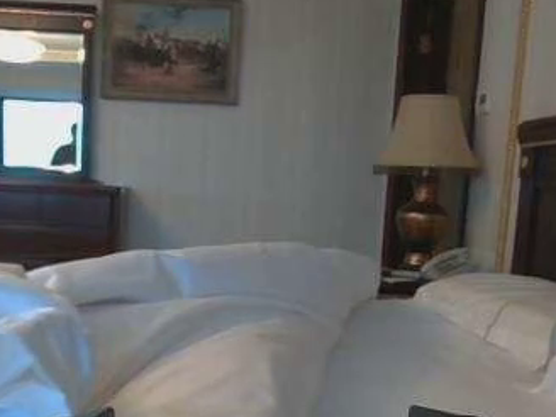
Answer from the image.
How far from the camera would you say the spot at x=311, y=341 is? approximately 3.5 ft
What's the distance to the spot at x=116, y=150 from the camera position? approximately 12.9 ft
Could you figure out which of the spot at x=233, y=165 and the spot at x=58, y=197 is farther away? the spot at x=233, y=165
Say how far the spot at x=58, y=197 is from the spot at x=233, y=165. approximately 3.5 ft
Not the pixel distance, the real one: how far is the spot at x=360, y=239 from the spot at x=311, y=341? approximately 10.1 ft
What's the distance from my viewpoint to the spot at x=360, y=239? approximately 13.5 ft
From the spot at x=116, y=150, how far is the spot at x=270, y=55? approximately 3.5 ft
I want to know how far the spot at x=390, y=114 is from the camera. approximately 13.5 ft
